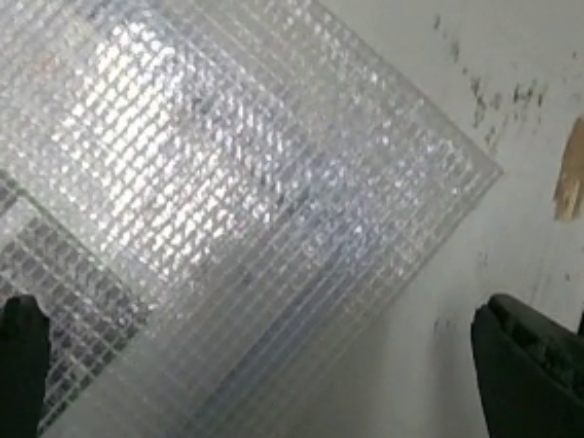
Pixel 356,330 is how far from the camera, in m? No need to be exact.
Maybe 0.18 m.
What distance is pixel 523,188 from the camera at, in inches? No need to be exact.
The camera is 7 in from pixel 523,188.
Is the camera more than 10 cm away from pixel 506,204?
yes
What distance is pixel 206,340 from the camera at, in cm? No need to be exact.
Close to 17 cm.
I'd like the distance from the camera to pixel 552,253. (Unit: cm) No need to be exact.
I'd estimate 18 cm.
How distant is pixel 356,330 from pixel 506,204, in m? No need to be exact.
Estimated: 0.04 m.
